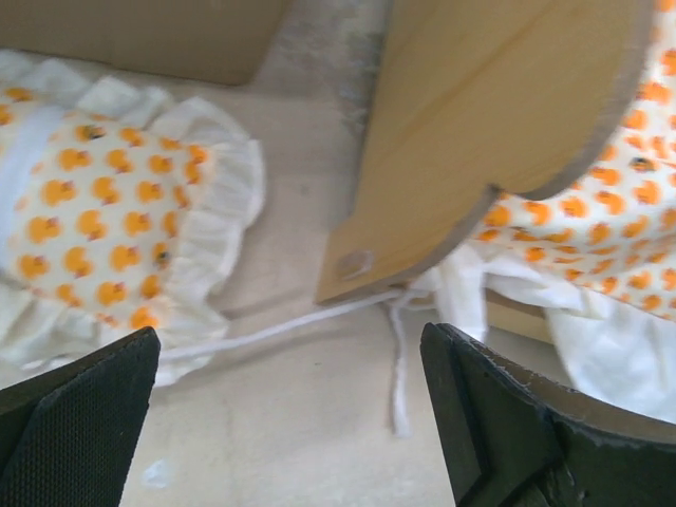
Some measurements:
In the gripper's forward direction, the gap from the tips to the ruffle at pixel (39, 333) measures 0.050 metres.
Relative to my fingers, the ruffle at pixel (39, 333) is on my left.
